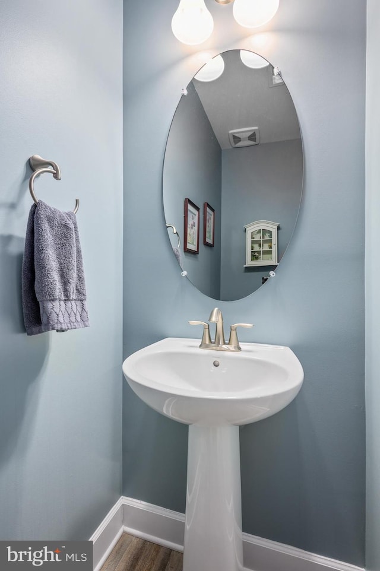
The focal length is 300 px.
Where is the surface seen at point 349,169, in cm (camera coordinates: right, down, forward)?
(56, -41, 106)

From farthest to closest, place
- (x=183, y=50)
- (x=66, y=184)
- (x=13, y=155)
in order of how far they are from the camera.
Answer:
(x=183, y=50) → (x=66, y=184) → (x=13, y=155)

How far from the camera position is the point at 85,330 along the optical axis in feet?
3.68

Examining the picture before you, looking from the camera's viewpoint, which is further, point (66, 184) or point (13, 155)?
point (66, 184)

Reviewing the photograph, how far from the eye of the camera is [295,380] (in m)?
0.80

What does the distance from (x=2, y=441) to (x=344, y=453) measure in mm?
1095

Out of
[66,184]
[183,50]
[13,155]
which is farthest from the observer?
[183,50]

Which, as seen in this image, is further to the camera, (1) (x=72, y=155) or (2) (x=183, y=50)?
(2) (x=183, y=50)

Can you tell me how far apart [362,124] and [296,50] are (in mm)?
380

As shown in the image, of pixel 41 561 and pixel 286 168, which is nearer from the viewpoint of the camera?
pixel 41 561

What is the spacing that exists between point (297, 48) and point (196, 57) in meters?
0.41

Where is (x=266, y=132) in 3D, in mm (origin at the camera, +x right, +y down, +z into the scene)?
(294, -591, 1162)

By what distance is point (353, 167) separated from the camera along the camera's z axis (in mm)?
1061

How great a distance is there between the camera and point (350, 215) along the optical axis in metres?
1.07

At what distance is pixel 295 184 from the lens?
3.68 ft

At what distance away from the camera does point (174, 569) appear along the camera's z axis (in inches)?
45.8

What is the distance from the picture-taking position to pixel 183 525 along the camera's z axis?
4.17 ft

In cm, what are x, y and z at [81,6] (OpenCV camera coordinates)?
(-39, -101, 109)

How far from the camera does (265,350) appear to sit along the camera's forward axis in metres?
1.09

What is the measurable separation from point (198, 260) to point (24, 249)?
655 millimetres

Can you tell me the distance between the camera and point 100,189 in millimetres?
1214

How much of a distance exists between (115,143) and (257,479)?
1508 mm

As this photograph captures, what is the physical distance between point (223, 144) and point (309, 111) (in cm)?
33
